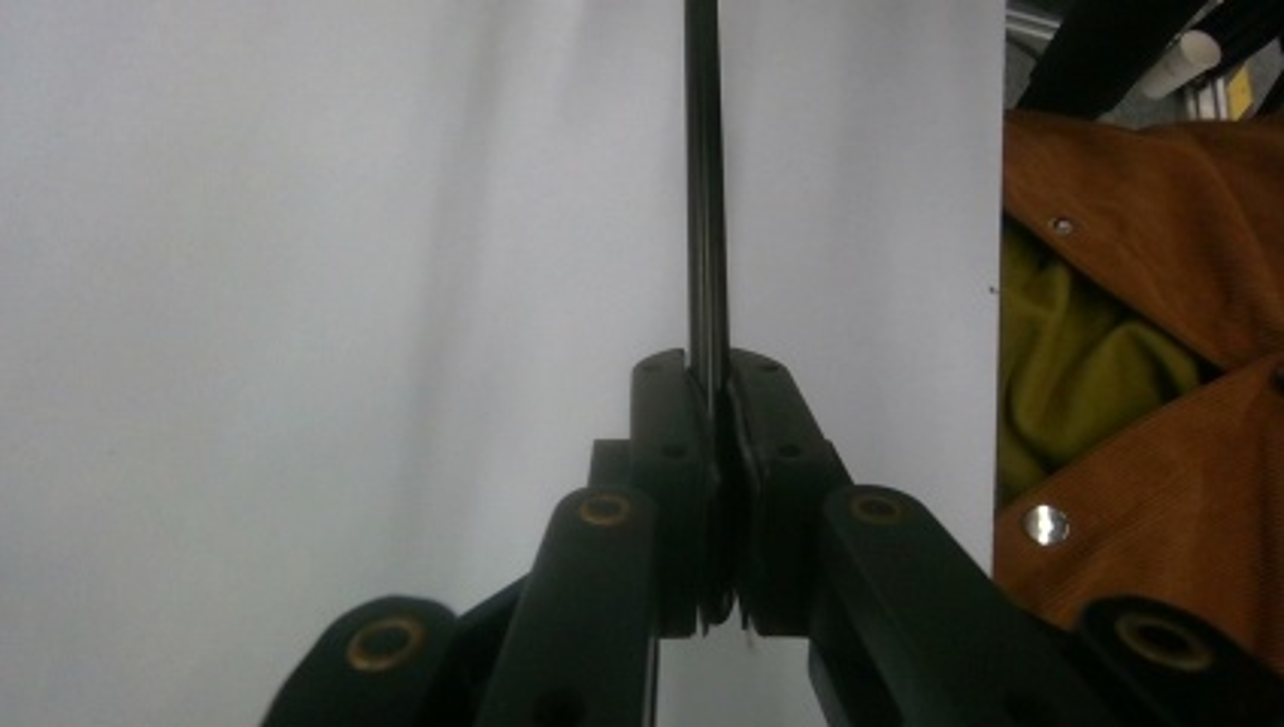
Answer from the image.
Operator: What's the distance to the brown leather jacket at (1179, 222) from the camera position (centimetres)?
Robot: Approximately 26.2 cm.
